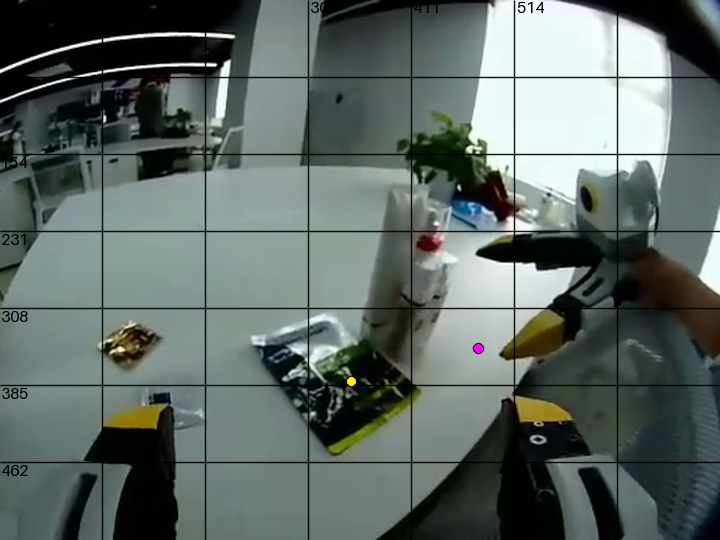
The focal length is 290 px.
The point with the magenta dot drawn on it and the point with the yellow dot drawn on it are 19.0cm apart.
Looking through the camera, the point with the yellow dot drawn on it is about 28.0cm away.
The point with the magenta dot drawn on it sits 36.3cm from the camera.
